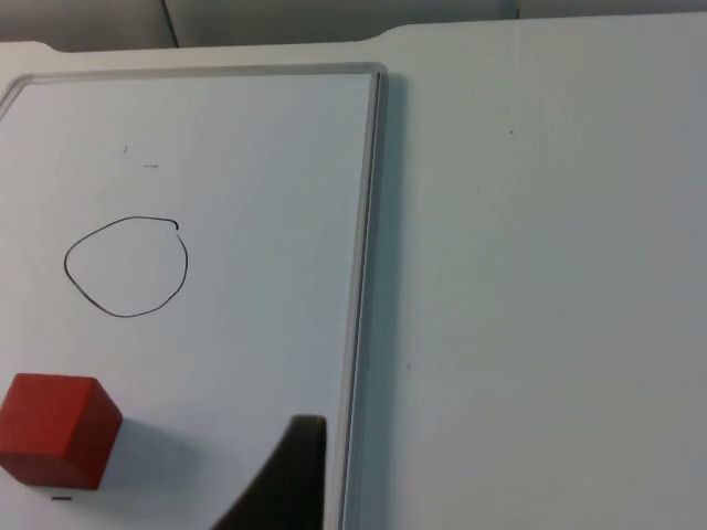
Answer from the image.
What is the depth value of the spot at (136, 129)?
Approximately 63.0 cm.
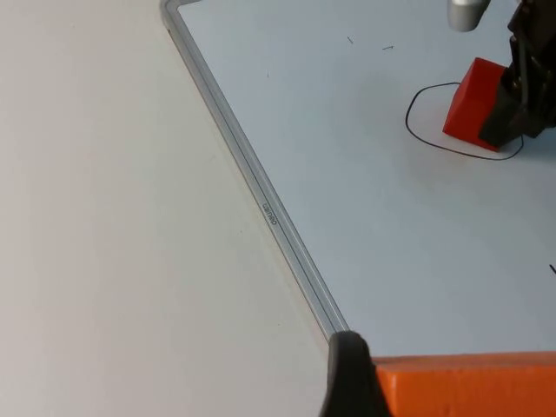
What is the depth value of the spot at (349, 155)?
Approximately 46.9 cm.
